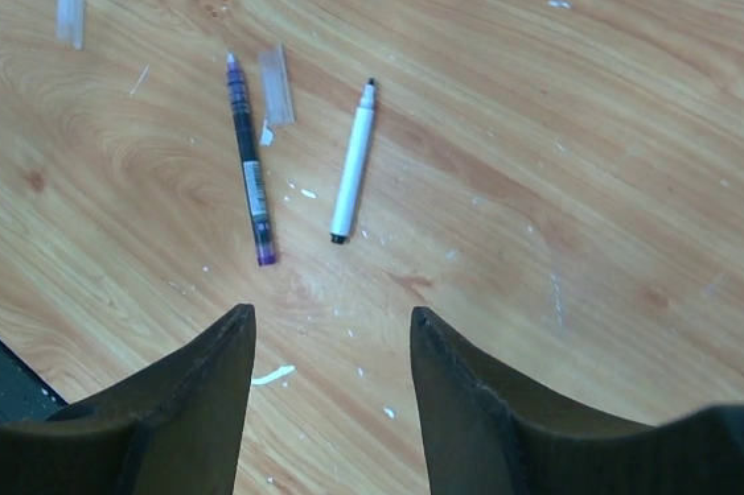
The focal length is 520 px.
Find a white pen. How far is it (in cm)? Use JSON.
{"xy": [358, 143], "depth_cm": 26.4}
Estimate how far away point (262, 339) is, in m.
0.296
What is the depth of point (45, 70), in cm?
33.8
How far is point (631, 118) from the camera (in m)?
0.230
